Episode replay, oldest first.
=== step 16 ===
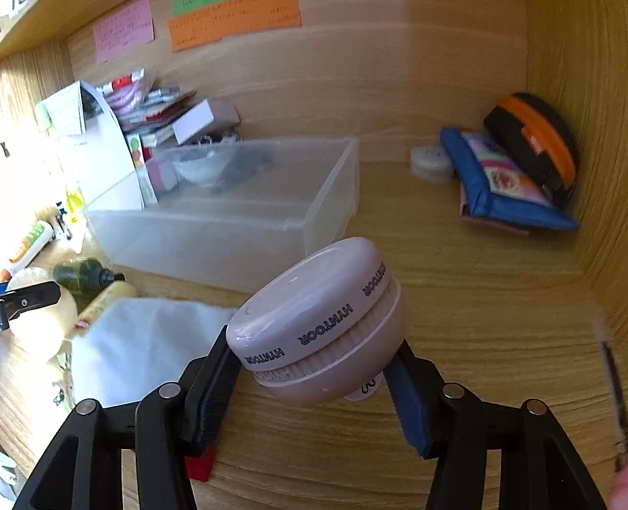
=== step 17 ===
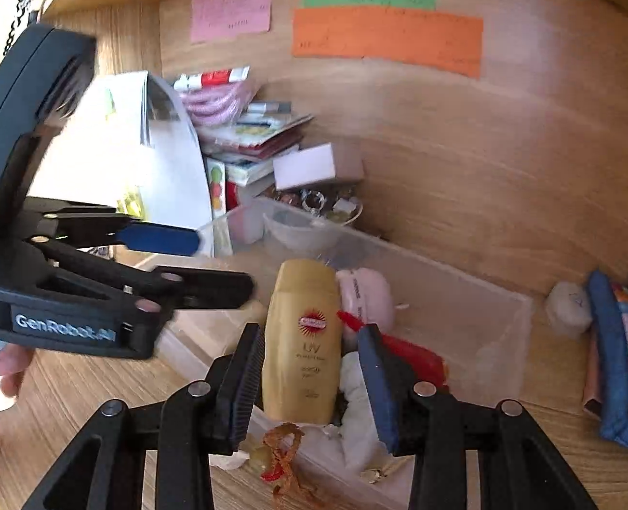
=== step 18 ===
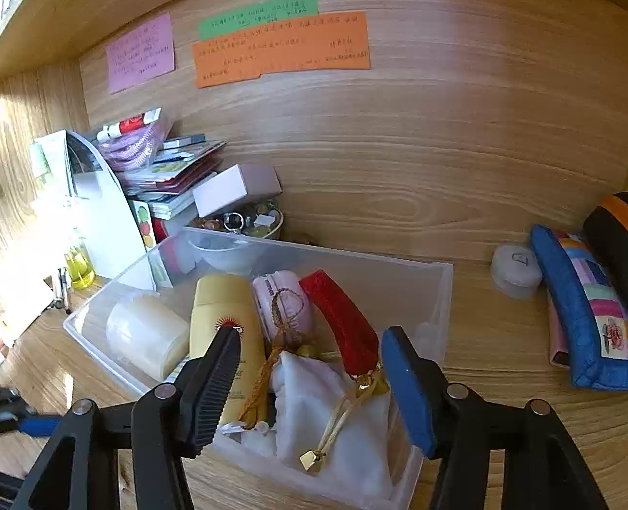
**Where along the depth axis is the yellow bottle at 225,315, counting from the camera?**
0.180 m

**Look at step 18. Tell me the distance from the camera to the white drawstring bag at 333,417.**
0.120 m

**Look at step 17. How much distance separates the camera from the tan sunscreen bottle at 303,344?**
0.163 m

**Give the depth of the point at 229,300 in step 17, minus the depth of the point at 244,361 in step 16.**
0.048 m

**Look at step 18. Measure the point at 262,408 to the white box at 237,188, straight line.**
0.208 m

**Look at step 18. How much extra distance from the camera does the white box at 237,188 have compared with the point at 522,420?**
0.225 m

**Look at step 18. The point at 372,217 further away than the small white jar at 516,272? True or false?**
true

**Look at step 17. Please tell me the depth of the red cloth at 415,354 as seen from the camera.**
0.147 m

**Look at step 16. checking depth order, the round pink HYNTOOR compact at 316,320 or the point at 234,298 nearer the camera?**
the round pink HYNTOOR compact at 316,320

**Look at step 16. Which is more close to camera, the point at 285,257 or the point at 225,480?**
the point at 225,480

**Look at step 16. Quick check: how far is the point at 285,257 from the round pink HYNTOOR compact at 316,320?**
0.136 m

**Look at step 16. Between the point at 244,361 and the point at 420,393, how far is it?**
0.053 m

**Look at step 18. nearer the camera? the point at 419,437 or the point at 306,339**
the point at 419,437

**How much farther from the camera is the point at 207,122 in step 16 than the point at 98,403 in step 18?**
0.168 m

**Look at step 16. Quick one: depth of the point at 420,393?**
0.073 m

